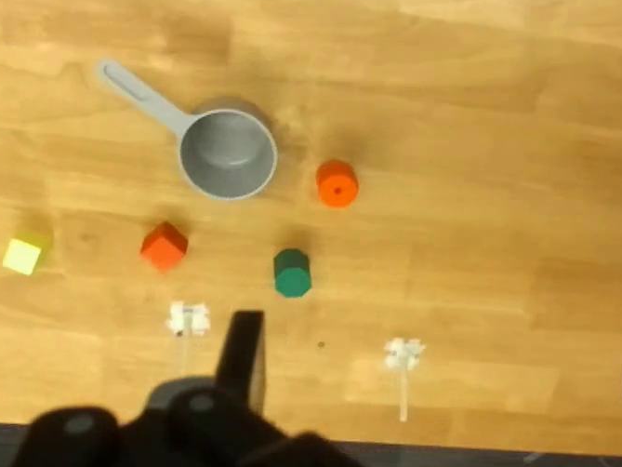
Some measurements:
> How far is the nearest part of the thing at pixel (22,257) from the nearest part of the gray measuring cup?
approximately 17 centimeters
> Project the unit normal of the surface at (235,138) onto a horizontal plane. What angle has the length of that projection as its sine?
approximately 2°
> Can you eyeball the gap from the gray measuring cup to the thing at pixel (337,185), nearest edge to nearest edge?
approximately 4 centimeters
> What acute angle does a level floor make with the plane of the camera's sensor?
approximately 30°
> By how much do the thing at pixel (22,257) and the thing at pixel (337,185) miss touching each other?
approximately 27 centimeters
